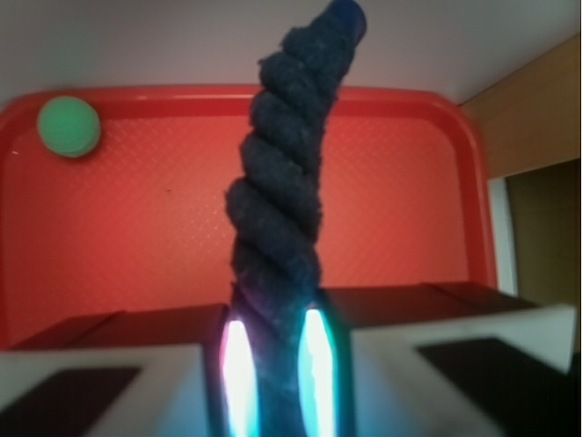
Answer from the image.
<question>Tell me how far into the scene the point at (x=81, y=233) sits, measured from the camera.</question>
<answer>Roughly 21.1 cm from the viewpoint.</answer>
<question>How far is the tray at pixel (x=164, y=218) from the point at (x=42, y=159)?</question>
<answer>It's about 10.0 cm.</answer>
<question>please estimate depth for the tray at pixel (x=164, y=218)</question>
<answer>The tray at pixel (x=164, y=218) sits about 22.1 cm away.</answer>
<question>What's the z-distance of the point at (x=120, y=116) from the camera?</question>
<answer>21.8 cm.</answer>
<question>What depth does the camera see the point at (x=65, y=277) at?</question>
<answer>Its depth is about 20.7 cm.</answer>
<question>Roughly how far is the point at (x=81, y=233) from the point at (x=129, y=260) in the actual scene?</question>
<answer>Around 4.0 cm, point to point.</answer>
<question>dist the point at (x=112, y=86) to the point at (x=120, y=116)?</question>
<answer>Looks like 2.2 cm.</answer>
